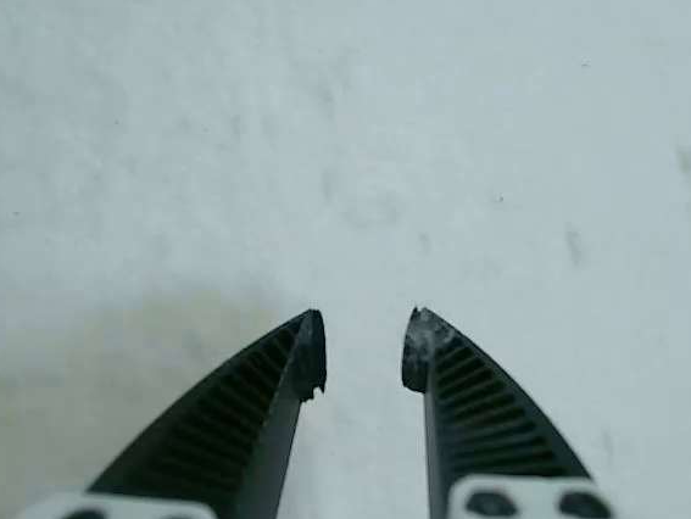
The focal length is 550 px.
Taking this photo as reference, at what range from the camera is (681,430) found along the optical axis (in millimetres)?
208

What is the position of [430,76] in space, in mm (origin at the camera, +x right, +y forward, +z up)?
(33, 212, 71)

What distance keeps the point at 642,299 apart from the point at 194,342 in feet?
0.572

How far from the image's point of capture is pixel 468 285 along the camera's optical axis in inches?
7.71

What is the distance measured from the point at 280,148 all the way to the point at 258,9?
0.052 m

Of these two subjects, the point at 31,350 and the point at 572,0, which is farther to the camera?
the point at 572,0

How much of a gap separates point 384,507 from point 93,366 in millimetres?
95

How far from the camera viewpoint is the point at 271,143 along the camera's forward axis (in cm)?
18.6

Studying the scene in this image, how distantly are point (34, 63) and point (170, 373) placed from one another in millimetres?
103

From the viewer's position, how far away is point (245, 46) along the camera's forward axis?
0.628ft

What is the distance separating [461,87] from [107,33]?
126mm

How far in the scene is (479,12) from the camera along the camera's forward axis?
230mm

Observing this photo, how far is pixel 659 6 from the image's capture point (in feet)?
0.891

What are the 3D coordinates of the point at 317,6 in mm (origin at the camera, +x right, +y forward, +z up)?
(-10, 204, 92)

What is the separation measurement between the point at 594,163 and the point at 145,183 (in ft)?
0.574

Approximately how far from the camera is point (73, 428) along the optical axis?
15.0 centimetres

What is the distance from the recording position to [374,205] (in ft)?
0.630

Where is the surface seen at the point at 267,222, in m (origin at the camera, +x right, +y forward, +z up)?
(-0.025, 0.178, 0.012)

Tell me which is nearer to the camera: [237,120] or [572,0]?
[237,120]

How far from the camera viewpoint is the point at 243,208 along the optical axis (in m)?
0.177
